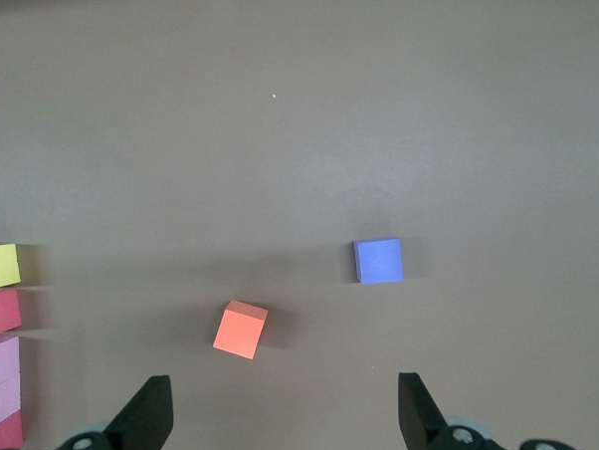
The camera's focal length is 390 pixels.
Q: Suppose you drive the end effector forward by 200 millimeters. Would you still come up short of the orange cube at [241, 331]?
A: yes
Q: Suppose you drive the end effector forward by 600 millimeters. Would you still come up short of the purple cube at [379, 260]?
A: no
Q: How big is the sideways gap from the hand to the orange cube at [241, 331], and which way?
A: left 85 millimeters
